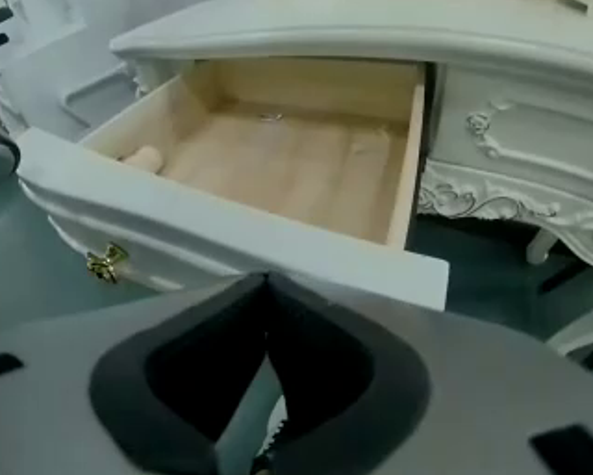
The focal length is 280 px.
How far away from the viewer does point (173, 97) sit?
0.315 m

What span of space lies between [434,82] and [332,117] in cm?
14.4

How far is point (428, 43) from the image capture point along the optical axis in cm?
18.7

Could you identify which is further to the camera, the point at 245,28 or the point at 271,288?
the point at 245,28

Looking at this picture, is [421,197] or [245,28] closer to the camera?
[245,28]

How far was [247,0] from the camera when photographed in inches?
14.62

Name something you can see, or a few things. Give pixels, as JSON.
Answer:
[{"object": "gold handle", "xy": [106, 260]}]

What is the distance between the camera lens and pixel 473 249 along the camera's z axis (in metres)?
0.862

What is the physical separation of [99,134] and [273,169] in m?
0.200

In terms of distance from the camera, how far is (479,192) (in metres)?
0.306

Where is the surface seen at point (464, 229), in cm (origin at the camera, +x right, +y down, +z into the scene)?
(56.2, 0.0, 90.5)

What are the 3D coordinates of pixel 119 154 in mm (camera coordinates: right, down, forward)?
(-204, -83, 274)

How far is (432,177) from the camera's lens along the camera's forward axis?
12.37 inches

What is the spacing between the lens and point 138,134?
0.942 ft

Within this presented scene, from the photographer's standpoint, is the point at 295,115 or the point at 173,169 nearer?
the point at 173,169

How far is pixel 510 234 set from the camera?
0.864 meters

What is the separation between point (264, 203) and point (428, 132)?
0.641 feet

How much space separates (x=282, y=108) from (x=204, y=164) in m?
0.144
